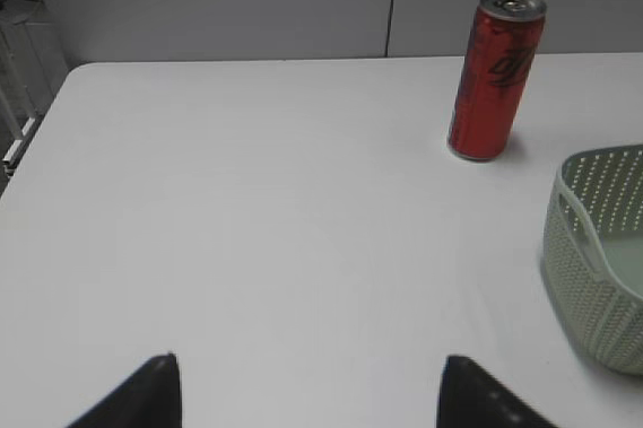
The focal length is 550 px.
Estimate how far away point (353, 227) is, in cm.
48.3
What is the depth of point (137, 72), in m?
0.69
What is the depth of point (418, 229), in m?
0.48
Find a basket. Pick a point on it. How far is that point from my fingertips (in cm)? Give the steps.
Where the fingertips would meet: at (308, 412), depth: about 12.0 cm
Basket: at (614, 300), depth: about 34.9 cm
Ahead = object depth - fingertip depth = 34.9 - 12.0 = 22.9 cm
Right of the fingertips: about 19.5 cm
Down from the fingertips: about -0.2 cm
Straight-line distance = sqrt(ahead^2 + right^2 + down^2) = sqrt(22.9^2 + 19.5^2 + (-0.2)^2) = 30.1 cm
